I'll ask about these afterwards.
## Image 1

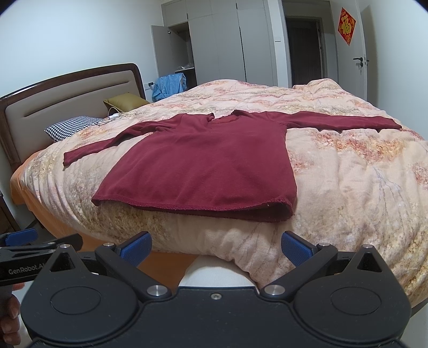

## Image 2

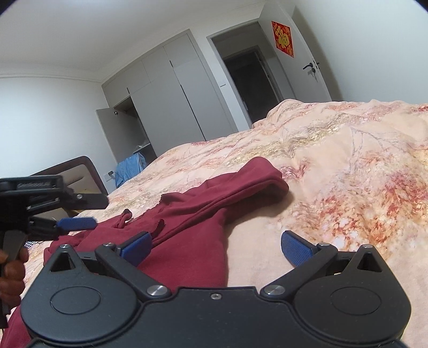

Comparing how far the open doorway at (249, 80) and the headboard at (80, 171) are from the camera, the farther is the open doorway.
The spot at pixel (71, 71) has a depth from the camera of 2094 mm.
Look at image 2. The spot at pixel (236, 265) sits 152 mm from the camera.
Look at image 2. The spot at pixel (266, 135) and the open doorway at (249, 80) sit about 3908 mm from each other.
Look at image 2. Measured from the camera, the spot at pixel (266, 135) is 694 mm away.
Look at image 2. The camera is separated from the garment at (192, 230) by 215 mm.
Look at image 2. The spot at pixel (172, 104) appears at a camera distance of 2796 mm.
